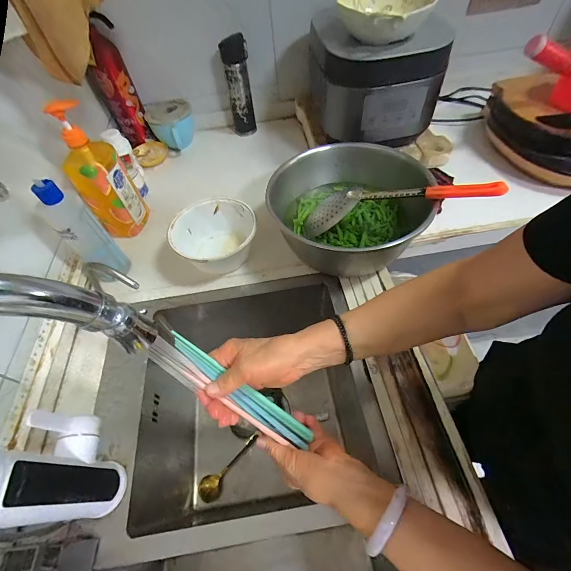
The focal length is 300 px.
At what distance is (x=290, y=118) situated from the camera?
89.8 centimetres

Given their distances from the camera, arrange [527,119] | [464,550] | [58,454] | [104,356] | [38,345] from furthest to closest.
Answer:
[527,119]
[104,356]
[38,345]
[58,454]
[464,550]

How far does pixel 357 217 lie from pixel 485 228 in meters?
0.263

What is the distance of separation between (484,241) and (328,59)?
0.480m

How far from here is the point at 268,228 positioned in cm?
62.4

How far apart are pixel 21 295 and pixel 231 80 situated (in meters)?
0.821

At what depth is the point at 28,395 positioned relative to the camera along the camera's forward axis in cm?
43.3

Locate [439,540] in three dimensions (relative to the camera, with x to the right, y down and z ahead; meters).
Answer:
(0.135, 0.223, 0.260)

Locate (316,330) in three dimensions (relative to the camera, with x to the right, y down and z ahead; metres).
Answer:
(0.034, 0.050, 0.327)

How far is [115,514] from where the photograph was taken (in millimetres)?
385

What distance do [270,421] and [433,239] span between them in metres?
0.478

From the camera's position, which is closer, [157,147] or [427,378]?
[427,378]

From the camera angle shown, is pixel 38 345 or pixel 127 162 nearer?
pixel 38 345

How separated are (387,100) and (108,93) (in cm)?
67.6

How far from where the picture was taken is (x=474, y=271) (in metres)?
0.299

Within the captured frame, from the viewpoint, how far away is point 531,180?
660mm

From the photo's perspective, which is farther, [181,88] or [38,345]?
[181,88]

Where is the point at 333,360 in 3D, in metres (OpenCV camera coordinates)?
(0.053, 0.082, 0.326)

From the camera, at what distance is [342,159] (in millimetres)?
610

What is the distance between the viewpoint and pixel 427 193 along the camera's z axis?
478 mm

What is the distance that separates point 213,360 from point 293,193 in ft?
1.388

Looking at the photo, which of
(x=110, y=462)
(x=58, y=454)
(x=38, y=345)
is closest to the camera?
(x=58, y=454)

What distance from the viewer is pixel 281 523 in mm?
366
